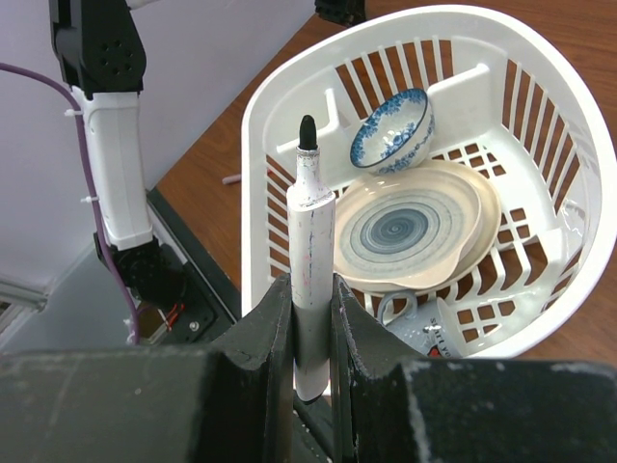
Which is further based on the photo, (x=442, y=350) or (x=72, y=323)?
(x=72, y=323)

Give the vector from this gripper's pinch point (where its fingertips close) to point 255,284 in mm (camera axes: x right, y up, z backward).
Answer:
(-57, -28, -221)

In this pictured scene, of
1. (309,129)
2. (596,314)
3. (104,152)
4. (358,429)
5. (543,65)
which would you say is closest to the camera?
(358,429)

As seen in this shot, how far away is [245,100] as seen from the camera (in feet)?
2.485

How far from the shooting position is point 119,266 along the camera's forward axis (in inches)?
19.30

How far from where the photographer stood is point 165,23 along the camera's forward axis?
65.0 centimetres

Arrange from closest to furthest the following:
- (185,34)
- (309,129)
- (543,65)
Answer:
1. (309,129)
2. (543,65)
3. (185,34)

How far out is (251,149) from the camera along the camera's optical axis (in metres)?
0.449

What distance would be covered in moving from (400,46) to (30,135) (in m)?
0.602

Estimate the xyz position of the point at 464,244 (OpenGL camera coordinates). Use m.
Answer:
(0.136, -0.006, -0.349)

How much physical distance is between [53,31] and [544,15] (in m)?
0.625

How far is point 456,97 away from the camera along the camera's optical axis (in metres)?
0.445

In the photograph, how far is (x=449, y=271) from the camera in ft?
1.098

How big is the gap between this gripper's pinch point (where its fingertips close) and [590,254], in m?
0.213

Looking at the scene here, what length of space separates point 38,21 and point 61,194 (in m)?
0.288

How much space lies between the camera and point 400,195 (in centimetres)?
46.8

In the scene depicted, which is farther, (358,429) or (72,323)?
(72,323)

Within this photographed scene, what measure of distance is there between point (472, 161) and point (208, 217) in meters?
0.435

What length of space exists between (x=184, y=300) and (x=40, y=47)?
0.441 meters

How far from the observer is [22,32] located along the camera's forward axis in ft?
1.792

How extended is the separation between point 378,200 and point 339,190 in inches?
3.58

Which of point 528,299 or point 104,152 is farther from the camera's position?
point 104,152

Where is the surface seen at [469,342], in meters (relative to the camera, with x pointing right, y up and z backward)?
(0.164, -0.112, -0.402)

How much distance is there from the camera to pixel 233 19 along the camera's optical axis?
0.717m

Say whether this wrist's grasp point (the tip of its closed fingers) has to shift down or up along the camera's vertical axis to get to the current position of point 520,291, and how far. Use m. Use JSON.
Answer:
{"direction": "down", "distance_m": 0.040}

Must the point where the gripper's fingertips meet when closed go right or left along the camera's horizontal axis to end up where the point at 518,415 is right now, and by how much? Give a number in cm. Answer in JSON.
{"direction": "right", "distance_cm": 1.8}

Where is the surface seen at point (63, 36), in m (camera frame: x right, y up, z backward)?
(-0.258, 0.205, -0.382)
